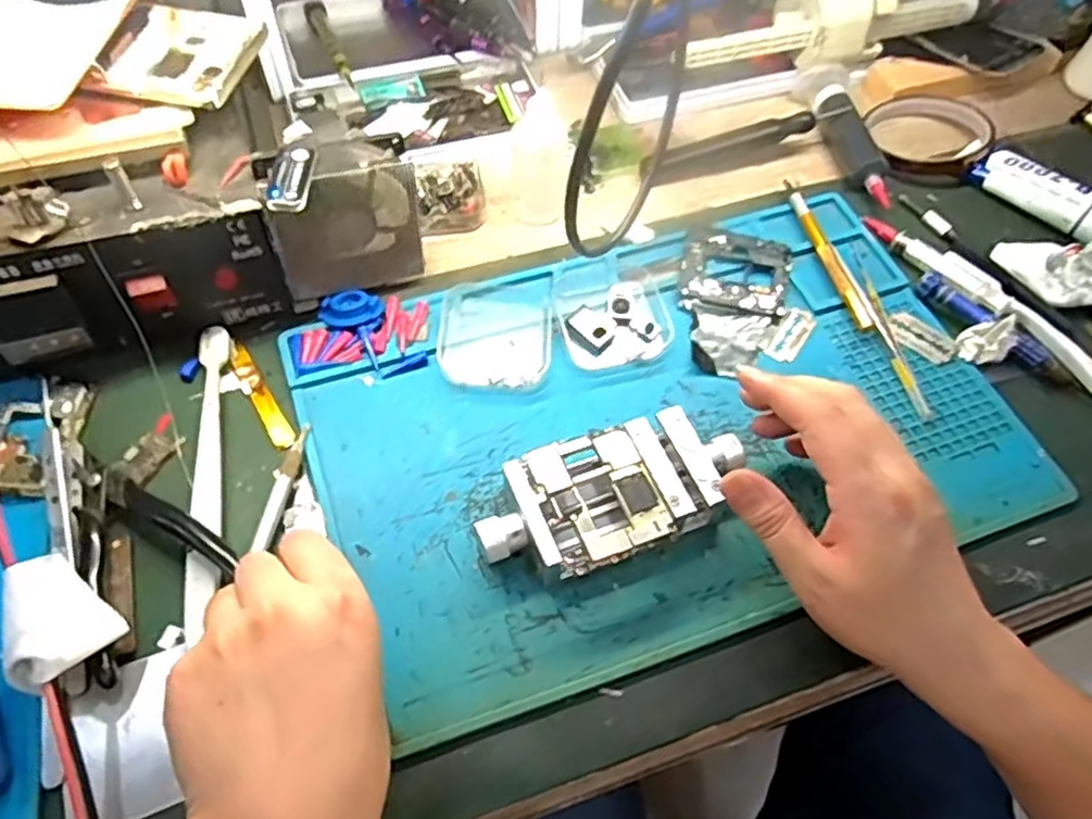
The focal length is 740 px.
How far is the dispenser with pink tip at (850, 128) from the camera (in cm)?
52.6
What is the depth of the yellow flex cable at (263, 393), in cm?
41.5
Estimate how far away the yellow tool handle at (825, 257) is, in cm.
47.5
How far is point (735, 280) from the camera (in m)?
0.461
